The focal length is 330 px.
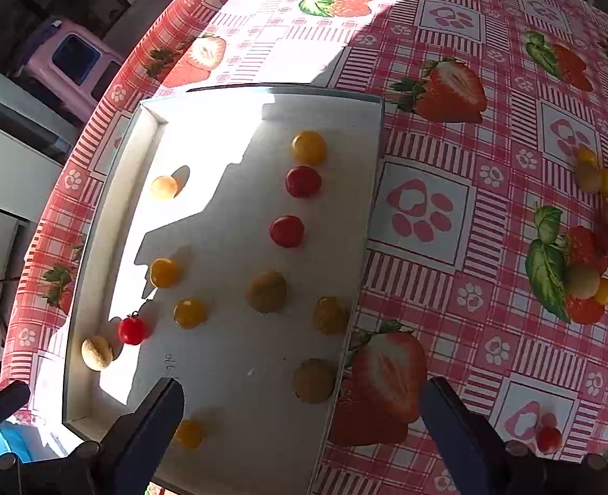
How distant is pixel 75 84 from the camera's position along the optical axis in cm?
100.7

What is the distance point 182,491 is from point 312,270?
177 mm

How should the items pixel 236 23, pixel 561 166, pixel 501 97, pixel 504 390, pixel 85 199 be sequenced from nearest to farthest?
pixel 504 390, pixel 561 166, pixel 501 97, pixel 85 199, pixel 236 23

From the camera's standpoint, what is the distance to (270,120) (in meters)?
0.25

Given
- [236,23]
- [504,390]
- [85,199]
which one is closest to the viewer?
[504,390]

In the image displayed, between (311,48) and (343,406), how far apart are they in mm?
310

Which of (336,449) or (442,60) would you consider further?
(442,60)

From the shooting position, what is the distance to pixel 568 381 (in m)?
0.16

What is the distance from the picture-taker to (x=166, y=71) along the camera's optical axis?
0.943 ft

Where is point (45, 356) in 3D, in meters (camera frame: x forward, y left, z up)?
(0.225, 0.250, -0.094)

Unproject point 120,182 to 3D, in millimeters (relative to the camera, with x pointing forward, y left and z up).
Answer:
(246, 157, 61)

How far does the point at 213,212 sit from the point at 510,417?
25.9 centimetres

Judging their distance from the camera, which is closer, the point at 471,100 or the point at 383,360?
the point at 383,360

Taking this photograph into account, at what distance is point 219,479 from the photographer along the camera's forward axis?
184 millimetres

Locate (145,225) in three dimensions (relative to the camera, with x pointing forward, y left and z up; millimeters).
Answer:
(249, 132, 22)

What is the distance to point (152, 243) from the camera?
0.794 ft

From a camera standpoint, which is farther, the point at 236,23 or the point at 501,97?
the point at 236,23

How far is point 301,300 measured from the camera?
20.8 cm

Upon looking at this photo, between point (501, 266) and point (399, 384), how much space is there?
107 mm

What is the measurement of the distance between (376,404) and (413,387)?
26mm

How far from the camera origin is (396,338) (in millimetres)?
195

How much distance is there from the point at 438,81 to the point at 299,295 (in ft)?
0.71

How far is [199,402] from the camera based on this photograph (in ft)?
0.66
